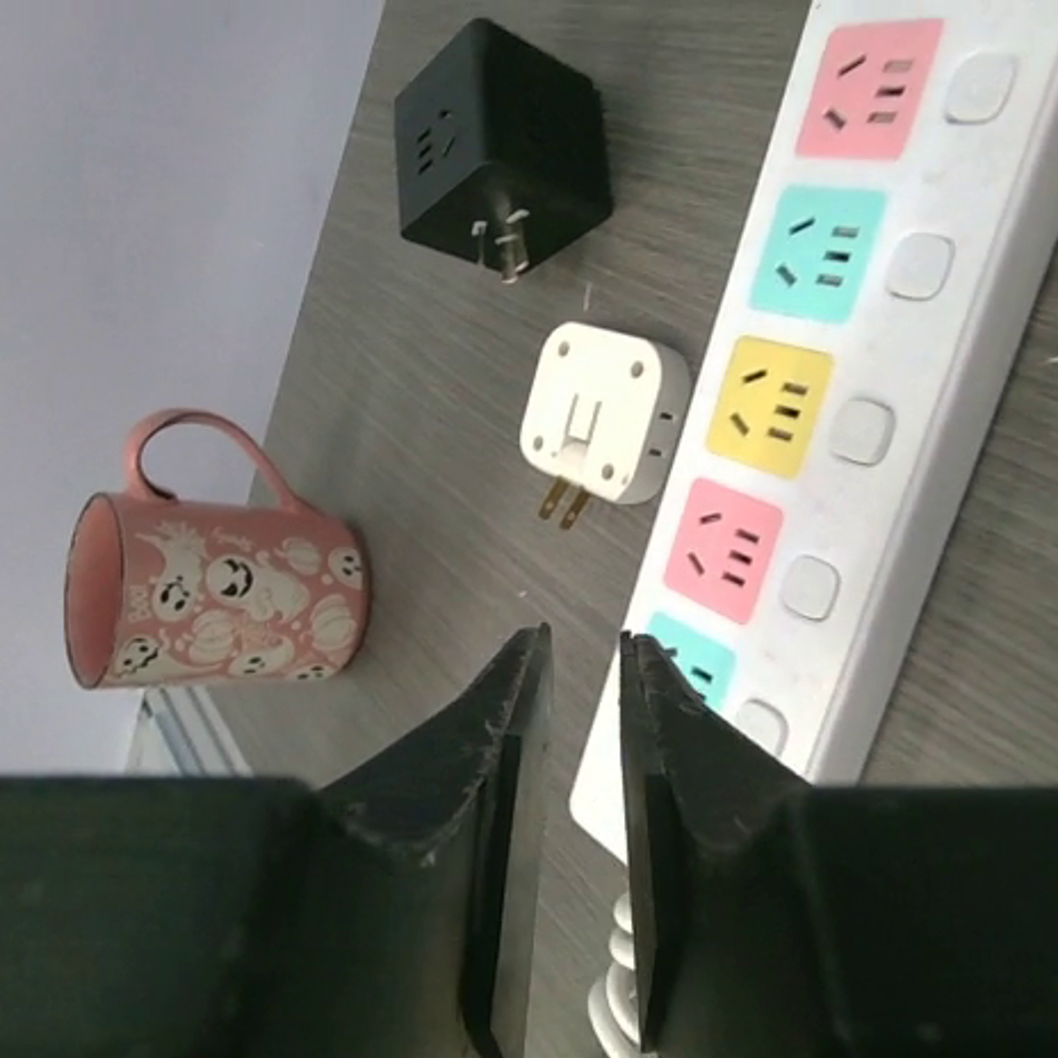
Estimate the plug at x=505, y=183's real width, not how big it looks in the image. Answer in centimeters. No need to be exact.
roughly 9cm
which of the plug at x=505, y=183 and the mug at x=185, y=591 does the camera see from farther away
My answer is the mug.
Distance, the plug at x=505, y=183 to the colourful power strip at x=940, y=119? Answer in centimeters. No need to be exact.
Around 15cm.
